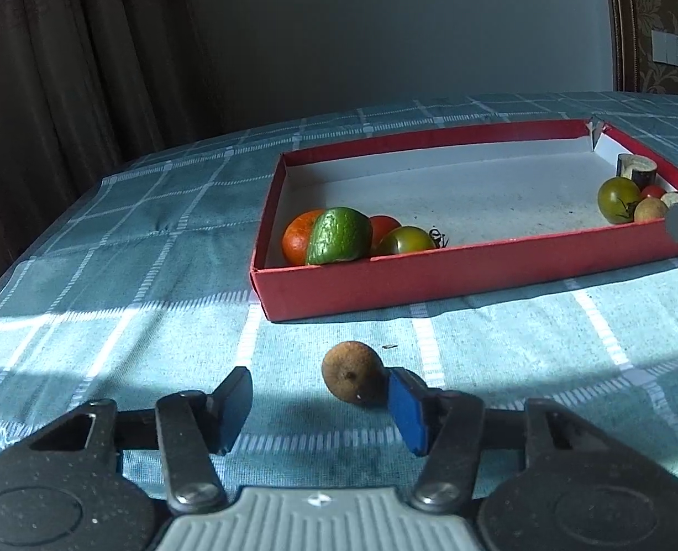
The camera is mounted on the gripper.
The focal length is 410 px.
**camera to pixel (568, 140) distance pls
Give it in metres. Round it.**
The depth is 0.35 metres.

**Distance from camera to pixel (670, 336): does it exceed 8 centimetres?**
yes

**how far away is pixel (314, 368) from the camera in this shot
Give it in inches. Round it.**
About 7 inches.

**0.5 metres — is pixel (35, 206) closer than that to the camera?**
no

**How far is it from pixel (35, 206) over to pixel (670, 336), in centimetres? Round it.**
It's about 100 centimetres.

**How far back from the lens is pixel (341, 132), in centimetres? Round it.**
I'd estimate 49 centimetres.

